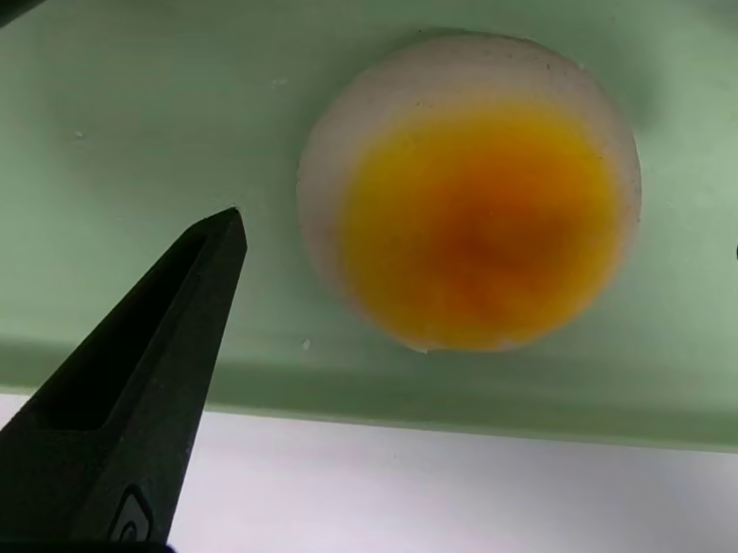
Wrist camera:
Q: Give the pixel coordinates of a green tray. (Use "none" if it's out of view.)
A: [38, 200]
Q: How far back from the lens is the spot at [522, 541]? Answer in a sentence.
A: In this image, the depth of the spot at [522, 541] is roughly 20.9 cm.
